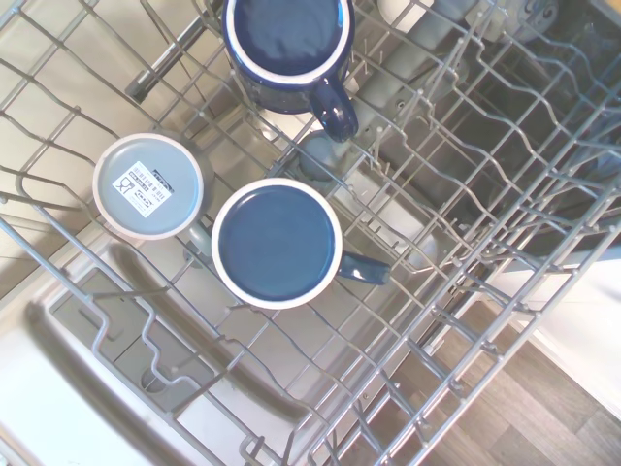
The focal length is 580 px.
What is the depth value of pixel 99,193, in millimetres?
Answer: Approximately 421 mm.
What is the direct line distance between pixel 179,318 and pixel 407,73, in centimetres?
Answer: Close to 42.5 cm.
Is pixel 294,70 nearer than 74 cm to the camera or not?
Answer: Yep.
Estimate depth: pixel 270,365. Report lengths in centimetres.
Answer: 75.7 cm, roughly.
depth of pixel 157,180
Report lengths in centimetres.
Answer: About 42.9 cm.
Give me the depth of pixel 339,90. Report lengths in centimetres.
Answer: I'd estimate 44.0 cm.
